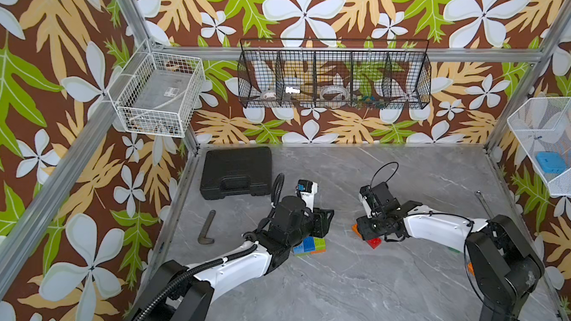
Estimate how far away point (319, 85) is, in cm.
101.5
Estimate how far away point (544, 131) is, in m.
0.974
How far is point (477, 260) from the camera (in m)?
0.507
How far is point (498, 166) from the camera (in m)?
1.231
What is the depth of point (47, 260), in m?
0.601
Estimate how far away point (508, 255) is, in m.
0.533
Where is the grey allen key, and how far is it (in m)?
(202, 238), 0.973 m
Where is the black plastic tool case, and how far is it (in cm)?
(223, 173), 105.5 cm
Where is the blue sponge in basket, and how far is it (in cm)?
(551, 162), 82.4 cm
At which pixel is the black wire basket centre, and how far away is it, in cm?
(375, 73), 98.6 cm
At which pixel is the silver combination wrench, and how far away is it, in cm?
(478, 193), 109.1 cm
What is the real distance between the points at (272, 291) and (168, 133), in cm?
51.7
